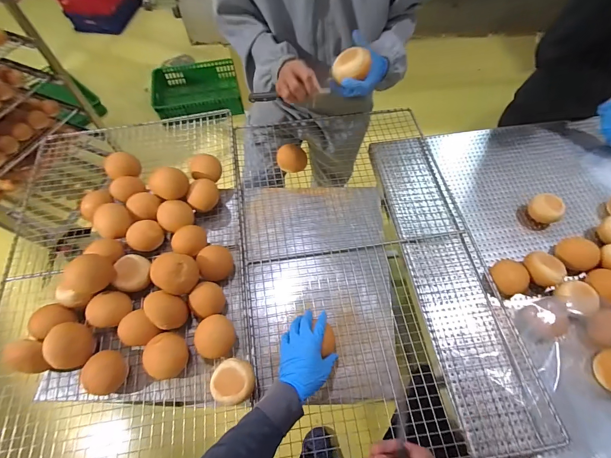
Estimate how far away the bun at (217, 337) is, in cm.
62.6
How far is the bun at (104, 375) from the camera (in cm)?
59.6
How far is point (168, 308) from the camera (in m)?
0.602
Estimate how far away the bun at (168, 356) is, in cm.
60.8
